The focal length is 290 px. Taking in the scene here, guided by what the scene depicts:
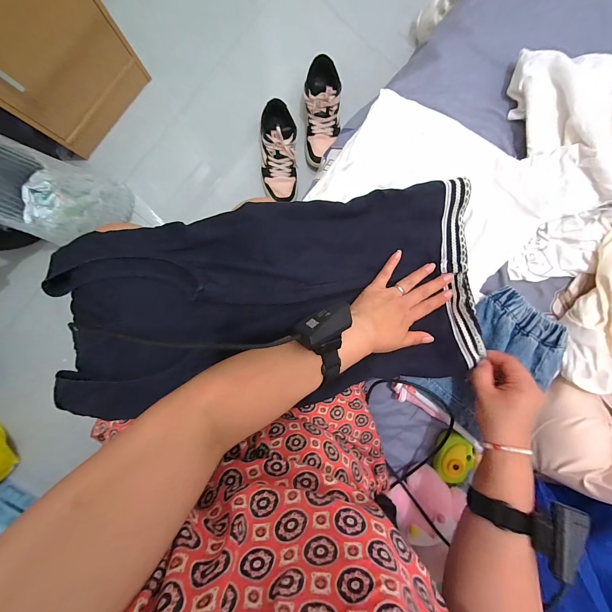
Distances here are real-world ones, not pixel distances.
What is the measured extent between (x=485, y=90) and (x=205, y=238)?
48.9cm

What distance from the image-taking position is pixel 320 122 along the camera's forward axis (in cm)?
77.7

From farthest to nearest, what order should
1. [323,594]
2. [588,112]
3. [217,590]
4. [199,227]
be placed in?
[588,112] > [199,227] > [323,594] > [217,590]

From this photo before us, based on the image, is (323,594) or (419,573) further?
(419,573)

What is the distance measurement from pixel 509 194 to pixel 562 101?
13.5 cm

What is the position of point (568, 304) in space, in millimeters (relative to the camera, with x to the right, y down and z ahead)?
(449, -2, 492)

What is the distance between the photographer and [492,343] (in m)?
0.44

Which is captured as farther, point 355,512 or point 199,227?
point 199,227

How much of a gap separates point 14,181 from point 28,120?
0.14 m

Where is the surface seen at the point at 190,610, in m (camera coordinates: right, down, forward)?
(-0.068, 0.179, 0.170)

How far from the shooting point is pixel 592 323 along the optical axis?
0.46 meters

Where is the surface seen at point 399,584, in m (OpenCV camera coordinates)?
(0.069, 0.205, 0.212)

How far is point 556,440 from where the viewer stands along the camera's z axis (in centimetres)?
44.9

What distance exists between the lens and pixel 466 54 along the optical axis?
457 millimetres

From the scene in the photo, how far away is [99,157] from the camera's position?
84.9cm

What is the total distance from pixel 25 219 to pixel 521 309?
98.9 centimetres

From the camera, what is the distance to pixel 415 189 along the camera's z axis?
1.330 ft

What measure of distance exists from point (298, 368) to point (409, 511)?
1.203ft

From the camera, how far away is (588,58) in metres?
0.39

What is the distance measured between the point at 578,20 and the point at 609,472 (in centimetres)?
68.6

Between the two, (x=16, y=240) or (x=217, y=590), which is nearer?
(x=217, y=590)

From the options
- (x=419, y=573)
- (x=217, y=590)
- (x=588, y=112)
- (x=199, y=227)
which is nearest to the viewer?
(x=217, y=590)

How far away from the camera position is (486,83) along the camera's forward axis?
0.45 meters
